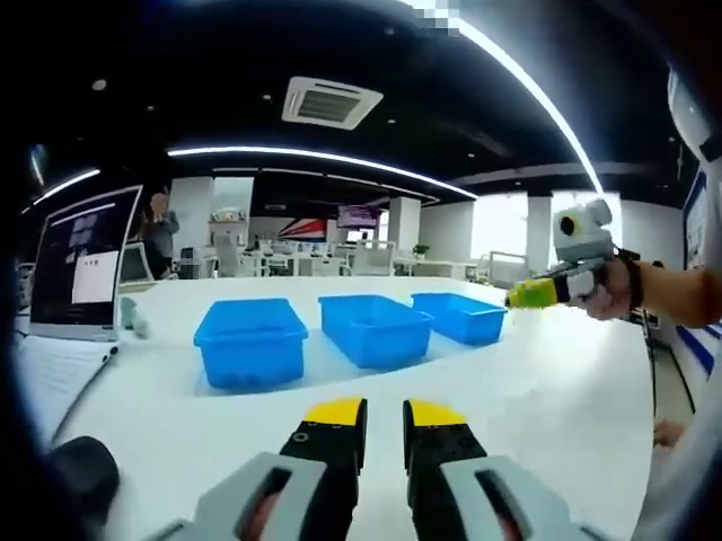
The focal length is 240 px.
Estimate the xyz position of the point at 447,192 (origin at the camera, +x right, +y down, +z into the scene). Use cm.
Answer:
(152.4, -220.9, 474.0)

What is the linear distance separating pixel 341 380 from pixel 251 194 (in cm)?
416.0

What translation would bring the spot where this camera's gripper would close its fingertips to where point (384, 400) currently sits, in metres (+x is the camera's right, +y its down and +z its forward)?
(0.009, 0.055, 0.091)

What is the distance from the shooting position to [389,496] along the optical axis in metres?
0.106

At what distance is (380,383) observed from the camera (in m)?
0.247

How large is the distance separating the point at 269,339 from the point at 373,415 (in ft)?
0.403

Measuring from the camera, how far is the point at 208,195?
3.551 metres

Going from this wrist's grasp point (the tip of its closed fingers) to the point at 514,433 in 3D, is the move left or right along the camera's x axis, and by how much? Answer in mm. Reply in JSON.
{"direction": "right", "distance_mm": 124}

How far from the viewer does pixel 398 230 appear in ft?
16.333

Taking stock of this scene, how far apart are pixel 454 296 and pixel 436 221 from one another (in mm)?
5132

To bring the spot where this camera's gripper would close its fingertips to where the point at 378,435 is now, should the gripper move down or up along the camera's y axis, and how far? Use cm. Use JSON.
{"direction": "down", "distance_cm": 6.4}

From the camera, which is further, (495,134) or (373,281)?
(495,134)

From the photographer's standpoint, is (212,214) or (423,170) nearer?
(212,214)

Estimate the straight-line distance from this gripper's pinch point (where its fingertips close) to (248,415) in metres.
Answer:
0.130

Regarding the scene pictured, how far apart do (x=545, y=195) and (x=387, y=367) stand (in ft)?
17.246

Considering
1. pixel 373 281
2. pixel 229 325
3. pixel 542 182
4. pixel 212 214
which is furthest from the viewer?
pixel 542 182

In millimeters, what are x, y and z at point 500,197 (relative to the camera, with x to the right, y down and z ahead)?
(2679, -2077, 4412)

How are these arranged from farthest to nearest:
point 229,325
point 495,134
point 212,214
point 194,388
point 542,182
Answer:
point 542,182
point 212,214
point 495,134
point 229,325
point 194,388

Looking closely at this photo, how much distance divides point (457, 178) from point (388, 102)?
2841 millimetres

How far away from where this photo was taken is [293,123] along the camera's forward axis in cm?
238.2

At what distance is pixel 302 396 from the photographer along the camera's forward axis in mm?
208

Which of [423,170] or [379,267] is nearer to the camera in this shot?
[379,267]

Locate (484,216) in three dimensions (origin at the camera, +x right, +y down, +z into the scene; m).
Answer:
(2.369, -1.683, 4.721)

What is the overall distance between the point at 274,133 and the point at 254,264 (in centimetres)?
191.3

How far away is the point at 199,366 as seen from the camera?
21.6 cm

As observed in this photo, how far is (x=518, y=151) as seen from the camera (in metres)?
2.659

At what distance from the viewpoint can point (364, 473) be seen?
12.5cm
